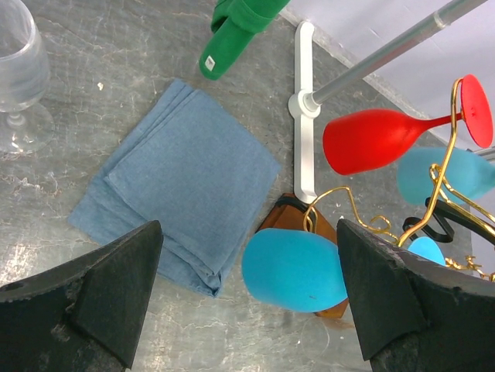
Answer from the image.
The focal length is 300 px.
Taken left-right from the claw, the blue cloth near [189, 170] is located 8.1 centimetres left.
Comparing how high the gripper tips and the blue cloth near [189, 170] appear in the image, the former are lower.
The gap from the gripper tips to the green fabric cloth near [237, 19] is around 24.3 centimetres.
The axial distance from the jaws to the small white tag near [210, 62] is 26.6 centimetres.
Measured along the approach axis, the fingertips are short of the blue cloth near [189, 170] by 19.7 centimetres.
